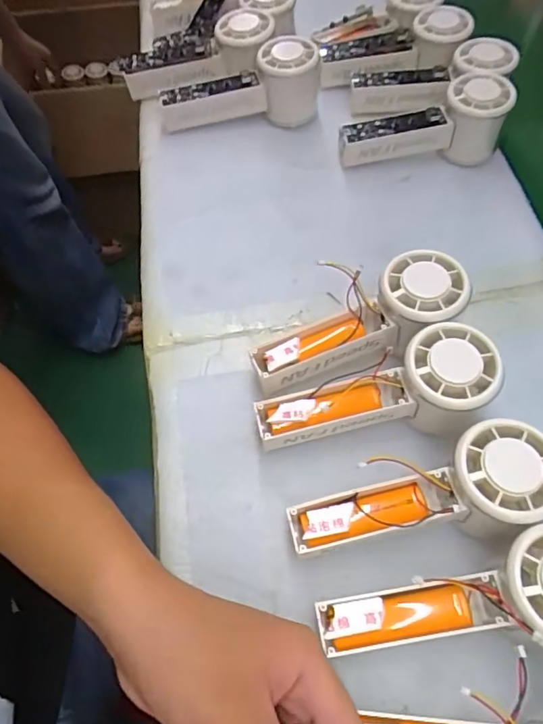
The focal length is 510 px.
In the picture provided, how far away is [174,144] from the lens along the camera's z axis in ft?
1.622

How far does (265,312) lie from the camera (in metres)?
0.395

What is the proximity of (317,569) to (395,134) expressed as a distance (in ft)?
1.219

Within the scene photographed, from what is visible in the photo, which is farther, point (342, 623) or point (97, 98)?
point (97, 98)

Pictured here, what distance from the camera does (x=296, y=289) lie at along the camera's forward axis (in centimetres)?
40.9

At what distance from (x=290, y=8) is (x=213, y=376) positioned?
404mm

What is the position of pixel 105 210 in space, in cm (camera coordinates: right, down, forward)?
(-41.6, -37.9, 128.1)

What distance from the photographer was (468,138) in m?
0.467

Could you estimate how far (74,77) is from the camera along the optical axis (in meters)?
1.273

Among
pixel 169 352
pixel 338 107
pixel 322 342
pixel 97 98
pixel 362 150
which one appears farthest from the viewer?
pixel 97 98

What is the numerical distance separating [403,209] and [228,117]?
7.46 inches

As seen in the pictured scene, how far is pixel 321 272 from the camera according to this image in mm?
418

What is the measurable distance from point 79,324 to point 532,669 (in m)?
1.042

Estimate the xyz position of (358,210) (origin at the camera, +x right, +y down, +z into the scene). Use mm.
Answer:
(80, -138, 468)

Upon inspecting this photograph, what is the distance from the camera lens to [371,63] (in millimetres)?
532

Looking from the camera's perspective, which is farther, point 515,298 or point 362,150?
point 362,150

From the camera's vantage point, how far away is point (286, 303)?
39.9cm

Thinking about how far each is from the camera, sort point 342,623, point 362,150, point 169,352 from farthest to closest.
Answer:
point 362,150
point 169,352
point 342,623

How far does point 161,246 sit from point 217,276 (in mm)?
60

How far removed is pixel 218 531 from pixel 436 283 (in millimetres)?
208

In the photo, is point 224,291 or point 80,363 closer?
point 224,291

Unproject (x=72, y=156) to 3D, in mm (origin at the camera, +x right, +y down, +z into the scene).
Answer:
(-463, -479, 1194)

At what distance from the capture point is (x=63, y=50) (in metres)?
1.276
